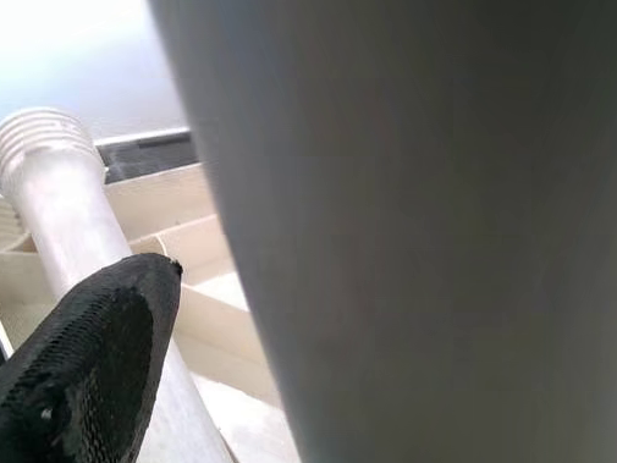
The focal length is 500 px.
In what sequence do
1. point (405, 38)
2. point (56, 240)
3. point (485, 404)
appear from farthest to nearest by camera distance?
point (56, 240)
point (485, 404)
point (405, 38)

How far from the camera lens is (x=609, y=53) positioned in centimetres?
5.2

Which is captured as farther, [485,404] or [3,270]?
[3,270]

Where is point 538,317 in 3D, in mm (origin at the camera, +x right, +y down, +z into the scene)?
(30, 11, 67)

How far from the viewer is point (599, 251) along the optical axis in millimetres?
62

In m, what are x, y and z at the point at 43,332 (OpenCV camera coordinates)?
(-0.037, 0.014, 0.069)

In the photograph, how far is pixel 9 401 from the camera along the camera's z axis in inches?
2.30

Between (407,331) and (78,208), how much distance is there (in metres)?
0.180

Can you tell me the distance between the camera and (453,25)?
0.170 ft

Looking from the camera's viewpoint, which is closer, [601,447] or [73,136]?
[601,447]

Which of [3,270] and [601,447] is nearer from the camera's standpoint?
[601,447]

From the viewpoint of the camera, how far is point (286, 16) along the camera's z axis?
57 millimetres

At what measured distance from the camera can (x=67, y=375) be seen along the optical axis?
0.063 meters

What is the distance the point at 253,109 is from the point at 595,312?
0.053 meters

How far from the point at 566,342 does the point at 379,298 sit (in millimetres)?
26

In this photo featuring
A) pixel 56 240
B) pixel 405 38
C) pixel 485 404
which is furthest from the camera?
pixel 56 240

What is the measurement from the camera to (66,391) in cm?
6.2

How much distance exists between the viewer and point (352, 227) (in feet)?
0.222

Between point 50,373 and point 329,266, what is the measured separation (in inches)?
1.54

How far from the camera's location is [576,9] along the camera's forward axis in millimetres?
73

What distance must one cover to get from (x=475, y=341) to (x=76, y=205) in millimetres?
188

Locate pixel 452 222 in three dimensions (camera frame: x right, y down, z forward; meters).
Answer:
(0.018, -0.001, 0.063)

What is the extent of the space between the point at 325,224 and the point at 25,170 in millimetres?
197
